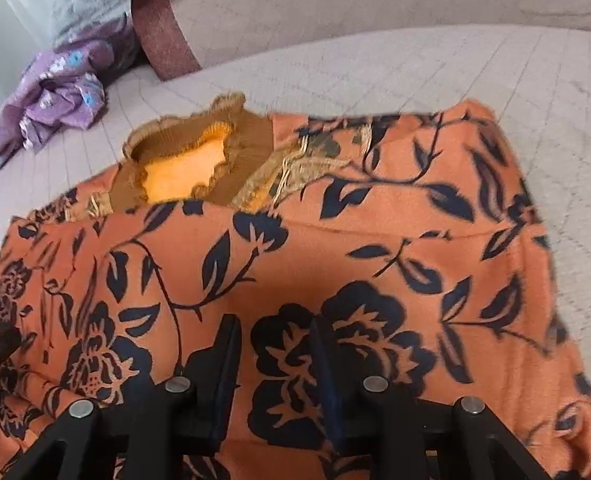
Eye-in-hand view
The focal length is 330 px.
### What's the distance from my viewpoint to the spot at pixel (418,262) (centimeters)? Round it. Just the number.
14

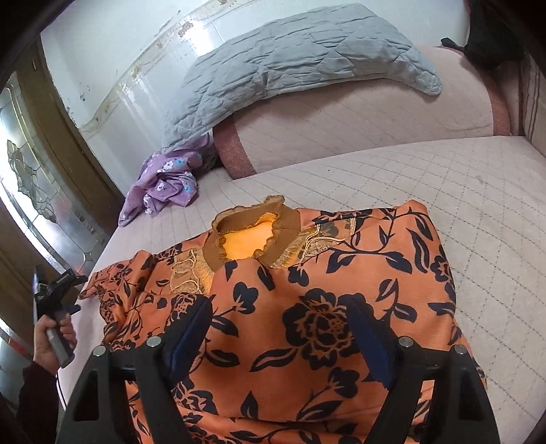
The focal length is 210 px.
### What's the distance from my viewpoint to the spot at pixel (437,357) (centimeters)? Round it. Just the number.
6

